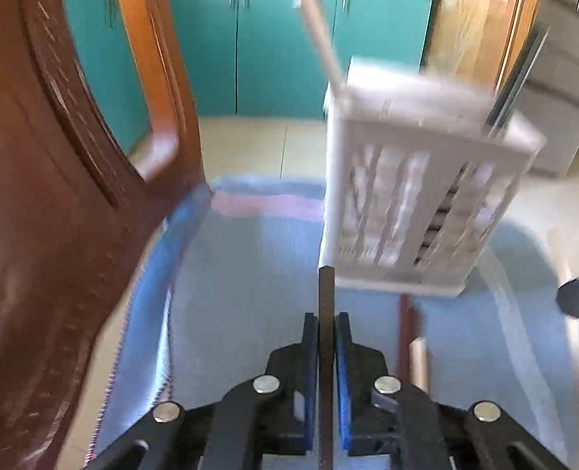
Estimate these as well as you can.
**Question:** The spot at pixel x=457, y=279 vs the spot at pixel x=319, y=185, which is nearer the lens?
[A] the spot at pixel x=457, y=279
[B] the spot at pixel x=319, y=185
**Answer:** A

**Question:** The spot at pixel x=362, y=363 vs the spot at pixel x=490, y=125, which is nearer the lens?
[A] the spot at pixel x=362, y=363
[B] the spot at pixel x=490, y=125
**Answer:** A

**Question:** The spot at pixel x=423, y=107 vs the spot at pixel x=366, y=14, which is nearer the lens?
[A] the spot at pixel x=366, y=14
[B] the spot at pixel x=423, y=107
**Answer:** B

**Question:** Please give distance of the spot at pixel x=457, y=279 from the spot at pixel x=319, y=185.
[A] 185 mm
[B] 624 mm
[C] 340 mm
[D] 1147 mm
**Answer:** A

